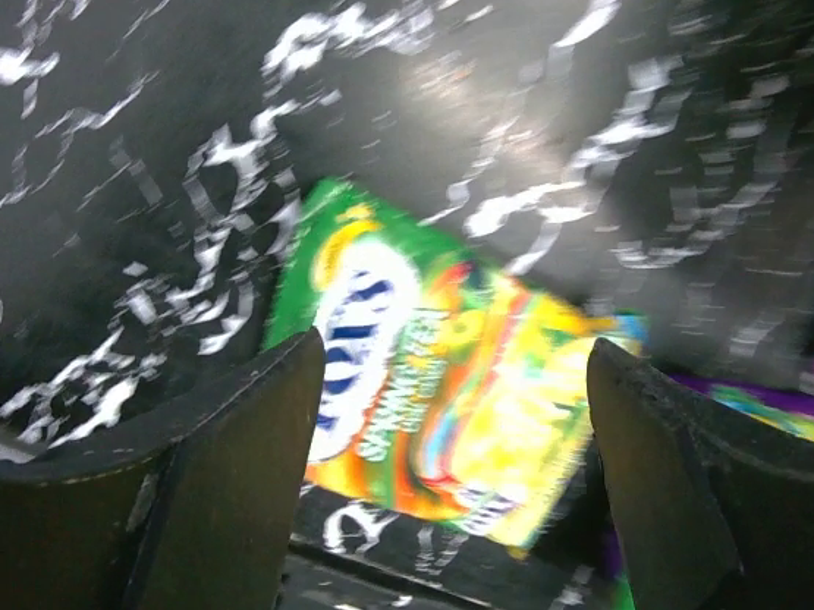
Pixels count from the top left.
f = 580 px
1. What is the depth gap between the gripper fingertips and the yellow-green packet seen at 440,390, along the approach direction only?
About 3.5 cm.
